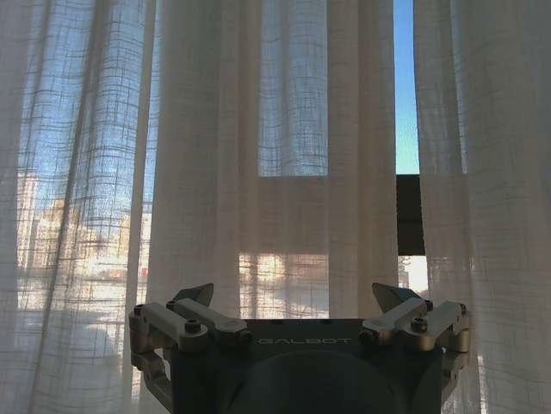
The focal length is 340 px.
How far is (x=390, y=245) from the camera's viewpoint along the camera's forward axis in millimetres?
5354

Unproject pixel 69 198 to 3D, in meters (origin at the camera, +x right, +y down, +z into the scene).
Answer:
(-3.347, -0.205, 5.435)

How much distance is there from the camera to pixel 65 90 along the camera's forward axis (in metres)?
5.925

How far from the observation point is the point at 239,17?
601.4 centimetres

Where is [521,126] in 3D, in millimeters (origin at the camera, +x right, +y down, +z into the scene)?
(3407, -1186, 4686)

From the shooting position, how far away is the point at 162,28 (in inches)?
238.47

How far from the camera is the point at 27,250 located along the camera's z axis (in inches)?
210.20

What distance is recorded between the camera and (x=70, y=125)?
19.139ft

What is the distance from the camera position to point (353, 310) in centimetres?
526.3

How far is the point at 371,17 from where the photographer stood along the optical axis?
582.0 cm

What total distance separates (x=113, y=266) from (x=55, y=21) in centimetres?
446.4

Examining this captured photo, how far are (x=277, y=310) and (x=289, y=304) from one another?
0.224 m

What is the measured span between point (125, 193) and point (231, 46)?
3.182m

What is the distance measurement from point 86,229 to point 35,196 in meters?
1.209
